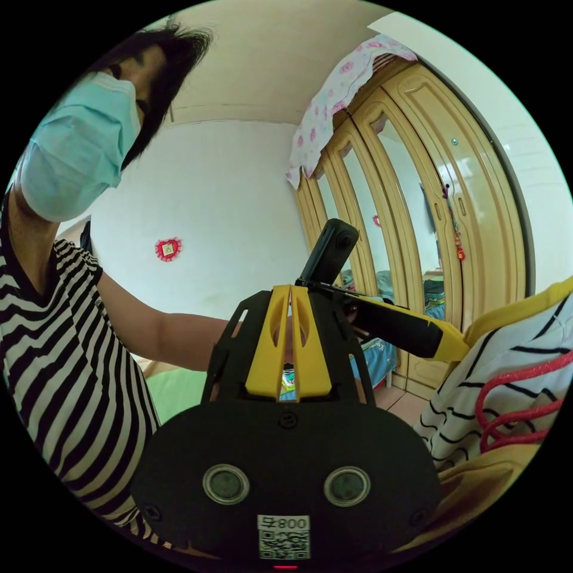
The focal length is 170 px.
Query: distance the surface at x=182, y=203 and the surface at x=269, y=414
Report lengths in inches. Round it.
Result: 106 inches
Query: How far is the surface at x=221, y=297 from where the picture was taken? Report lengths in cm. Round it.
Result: 217 centimetres
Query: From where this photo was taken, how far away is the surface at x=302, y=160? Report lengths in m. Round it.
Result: 1.78 metres
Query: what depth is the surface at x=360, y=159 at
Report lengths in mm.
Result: 1150 millimetres
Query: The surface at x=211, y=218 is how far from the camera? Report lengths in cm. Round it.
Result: 204 centimetres
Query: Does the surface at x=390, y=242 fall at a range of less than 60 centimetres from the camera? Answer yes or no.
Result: no
